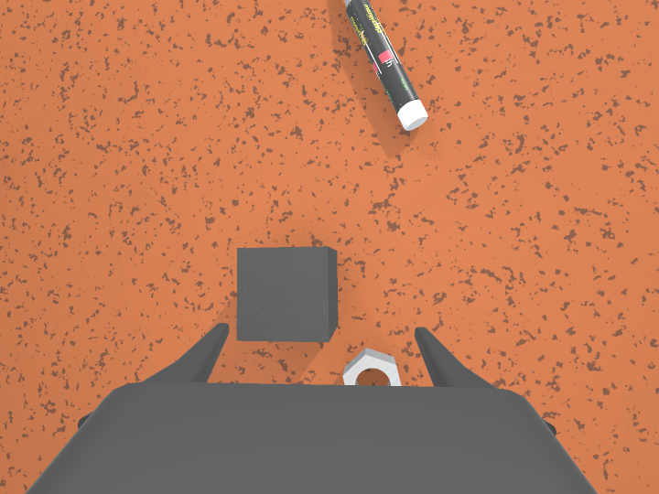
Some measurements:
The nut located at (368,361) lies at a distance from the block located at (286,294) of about 2.6 inches.
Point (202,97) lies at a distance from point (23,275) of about 7.4 inches.
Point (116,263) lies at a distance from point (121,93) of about 5.0 inches.
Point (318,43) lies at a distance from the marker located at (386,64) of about 2.2 inches.
